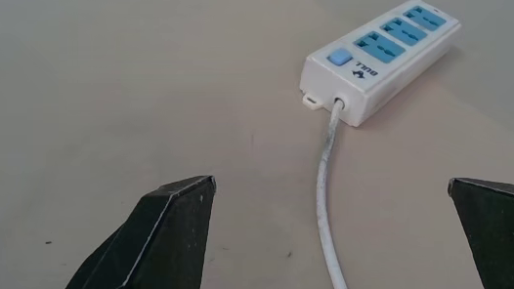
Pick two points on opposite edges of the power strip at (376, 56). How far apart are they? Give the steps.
Actual size ≈ 5.9 cm
Edges: (355, 30), (402, 88)
Size in the image = √((402 - 355)² + (88 - 30)²) = 75 px
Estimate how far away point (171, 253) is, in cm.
7.2
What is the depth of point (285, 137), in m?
0.267
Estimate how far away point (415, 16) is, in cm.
34.0
